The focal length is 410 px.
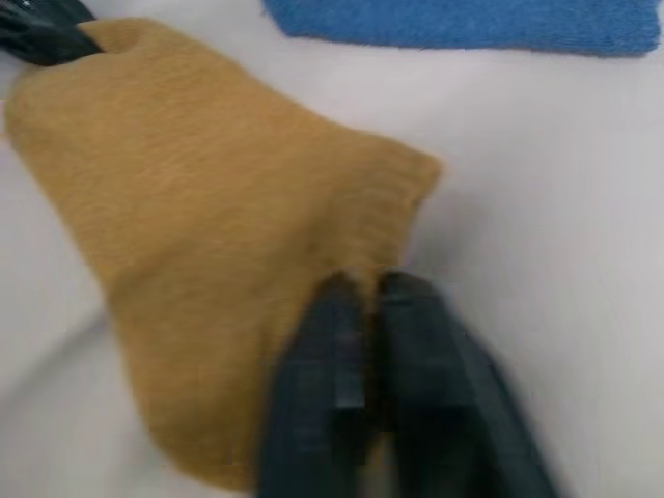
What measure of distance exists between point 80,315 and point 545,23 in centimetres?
17.4

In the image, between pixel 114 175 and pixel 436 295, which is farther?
pixel 114 175

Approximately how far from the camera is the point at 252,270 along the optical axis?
0.330 feet

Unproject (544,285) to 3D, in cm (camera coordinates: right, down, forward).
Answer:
(5.3, 0.9, 9.8)

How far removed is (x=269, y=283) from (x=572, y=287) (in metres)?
0.073

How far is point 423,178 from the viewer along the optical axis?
101mm

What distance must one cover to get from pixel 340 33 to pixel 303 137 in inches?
2.32

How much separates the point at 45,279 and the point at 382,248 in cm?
9.0

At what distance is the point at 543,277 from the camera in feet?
0.325

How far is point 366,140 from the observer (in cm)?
11.0

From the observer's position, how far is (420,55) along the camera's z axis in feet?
0.476

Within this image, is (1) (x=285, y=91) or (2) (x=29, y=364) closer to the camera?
(2) (x=29, y=364)

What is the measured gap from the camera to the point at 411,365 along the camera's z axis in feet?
0.203

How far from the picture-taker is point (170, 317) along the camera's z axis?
96 mm

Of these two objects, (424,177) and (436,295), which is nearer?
(436,295)

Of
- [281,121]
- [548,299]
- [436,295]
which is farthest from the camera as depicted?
[281,121]

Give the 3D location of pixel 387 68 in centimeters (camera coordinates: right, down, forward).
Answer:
(2.2, -6.3, 14.2)

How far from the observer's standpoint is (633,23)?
5.45 inches

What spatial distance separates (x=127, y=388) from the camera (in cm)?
9.0

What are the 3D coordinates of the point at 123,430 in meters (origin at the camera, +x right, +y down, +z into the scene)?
(-0.043, 0.039, 0.086)

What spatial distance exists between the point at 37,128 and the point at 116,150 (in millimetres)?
29

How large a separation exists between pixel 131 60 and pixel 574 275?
14.9 cm

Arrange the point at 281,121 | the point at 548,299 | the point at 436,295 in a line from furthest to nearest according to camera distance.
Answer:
1. the point at 281,121
2. the point at 548,299
3. the point at 436,295
